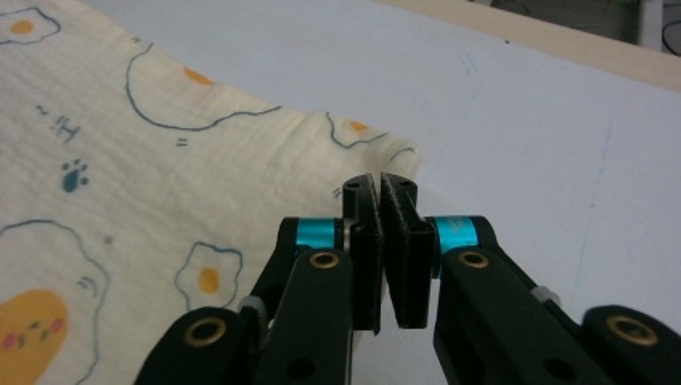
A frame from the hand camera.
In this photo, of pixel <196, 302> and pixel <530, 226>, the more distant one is pixel <530, 226>.
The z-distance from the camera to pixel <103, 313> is 5.3 inches.
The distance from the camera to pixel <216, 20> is 9.9 inches.
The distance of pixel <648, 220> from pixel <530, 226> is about 2.1 inches.
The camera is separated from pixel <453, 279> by 2.6 inches.
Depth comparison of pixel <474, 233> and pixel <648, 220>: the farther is pixel <648, 220>.
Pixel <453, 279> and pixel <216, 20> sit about 10.2 inches from each other.
